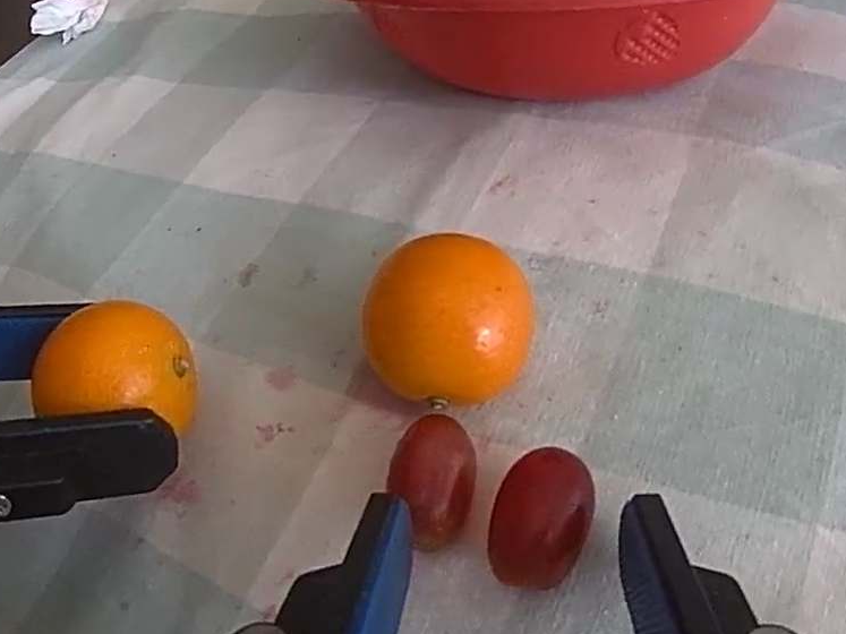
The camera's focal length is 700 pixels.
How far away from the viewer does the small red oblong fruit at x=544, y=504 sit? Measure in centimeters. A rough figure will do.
12 centimeters

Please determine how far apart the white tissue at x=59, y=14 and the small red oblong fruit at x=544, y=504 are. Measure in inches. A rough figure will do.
15 inches

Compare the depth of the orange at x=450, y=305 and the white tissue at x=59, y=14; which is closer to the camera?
The orange

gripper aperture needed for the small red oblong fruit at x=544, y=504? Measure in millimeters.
19 millimeters

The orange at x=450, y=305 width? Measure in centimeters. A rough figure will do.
4 centimeters

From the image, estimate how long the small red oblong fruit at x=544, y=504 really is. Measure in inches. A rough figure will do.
1 inch

